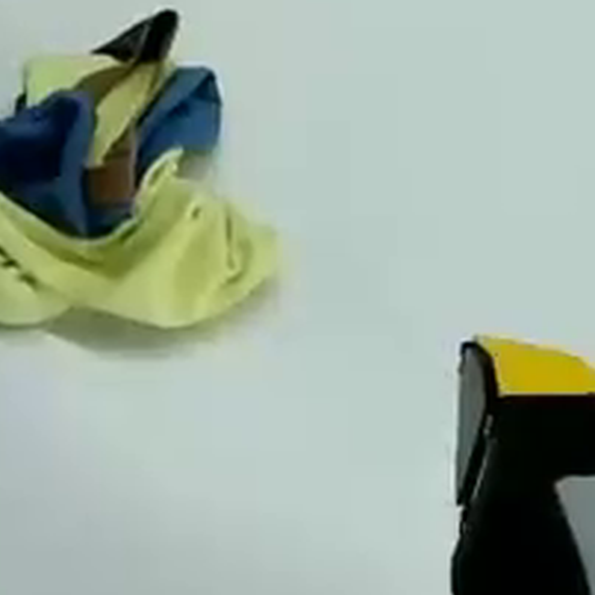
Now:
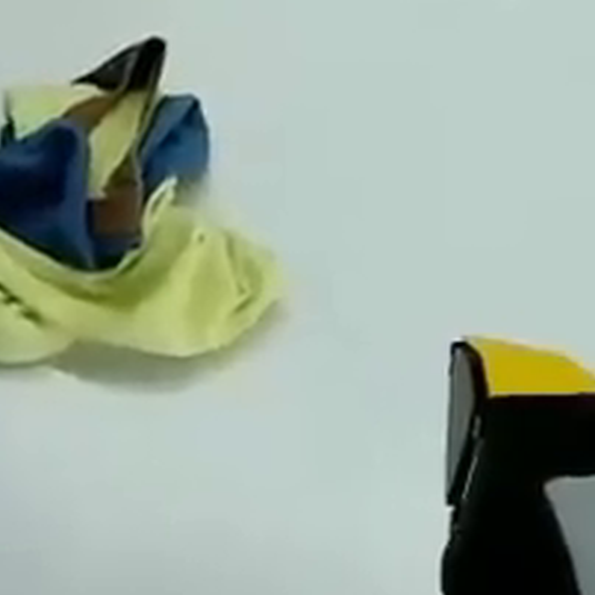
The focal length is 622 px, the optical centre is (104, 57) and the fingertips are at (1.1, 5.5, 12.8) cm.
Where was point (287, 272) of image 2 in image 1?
[285, 248]
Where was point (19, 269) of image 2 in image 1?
[18, 234]
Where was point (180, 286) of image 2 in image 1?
[171, 257]
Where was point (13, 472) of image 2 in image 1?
out of view
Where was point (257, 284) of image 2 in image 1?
[249, 259]
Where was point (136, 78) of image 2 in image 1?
[148, 50]
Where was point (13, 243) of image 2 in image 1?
[15, 208]
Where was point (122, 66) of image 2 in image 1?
[136, 38]
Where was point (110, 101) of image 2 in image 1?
[123, 72]
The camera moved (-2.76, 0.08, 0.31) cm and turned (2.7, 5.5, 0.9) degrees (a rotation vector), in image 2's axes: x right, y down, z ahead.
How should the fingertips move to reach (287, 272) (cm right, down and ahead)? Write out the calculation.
Same point in image 1: (285, 248)
Lens distortion: noticeable, but triangulation still works here
With the camera's turn undone = (285, 248) rotated by (-2.7, -5.5, -0.9) degrees = (227, 273)
Parallax in x = 227 − 287 = -60 px
Pixels from centre = 227 − 104 = 123 px
Depth = (focal length × move right − pixels from centre × move ahead) / parallax = (622 × (-2.76) − 123 × 0.31) / (-60) = (-1716.72 − 38.13) / (-60) = -1754.85 / (-60) = 29.2 cm
Right of the camera ≈ 9.3 cm
Down from the camera ≈ 10.9 cm
Offset = (right, down, depth) − fingertips = (9.3, 10.9, 29.2) − (1.1, 5.5, 12.8) = (8.2, 5.4, 16.4) cm
Would closing now pinch that exact spot? no
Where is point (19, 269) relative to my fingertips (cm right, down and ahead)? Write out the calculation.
Same point in image 1: (18, 234)
Lens distortion: small
With the camera's turn undone = (18, 234) rotated by (-2.7, -5.5, -0.9) degrees = (-42, 272)
Parallax in x = -42 − 19 = -61 px
Pixels from centre = -42 − 104 = -146 px
Depth = (focal length × move right − pixels from centre × move ahead) / parallax = (622 × (-2.76) − (-146) × 0.31) / (-61) = (-1716.72 − (-45.26)) / (-61) = -1671.46 / (-61) = 27.4 cm
Right of the camera ≈ -3.9 cm
Down from the camera ≈ 9.8 cm
Offset = (right, down, depth) − fingertips = (-3.9, 9.8, 27.4) − (1.1, 5.5, 12.8) = (-5.0, 4.3, 14.6) cm
Would closing now pinch that exact spot? no
